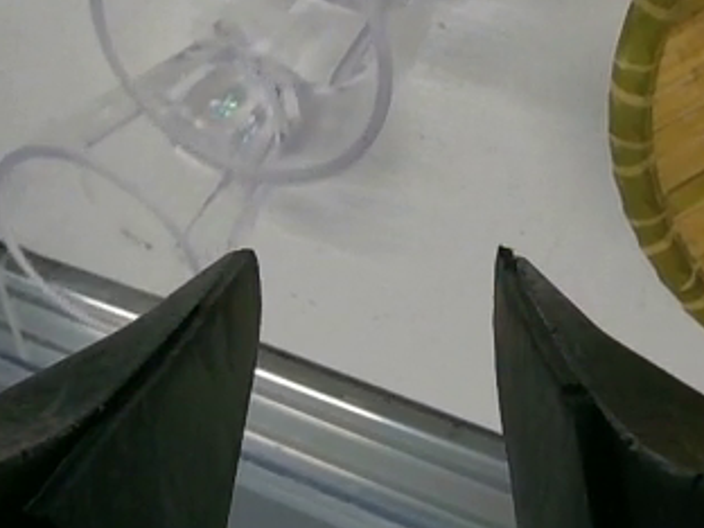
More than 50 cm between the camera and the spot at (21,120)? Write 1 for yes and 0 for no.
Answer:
0
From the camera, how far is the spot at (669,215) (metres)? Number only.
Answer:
0.211
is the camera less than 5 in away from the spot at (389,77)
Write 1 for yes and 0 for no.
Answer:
0
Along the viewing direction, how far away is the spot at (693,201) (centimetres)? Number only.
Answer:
20.7
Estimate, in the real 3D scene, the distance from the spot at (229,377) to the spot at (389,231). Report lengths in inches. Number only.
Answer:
6.2
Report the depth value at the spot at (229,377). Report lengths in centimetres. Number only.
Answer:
13.0
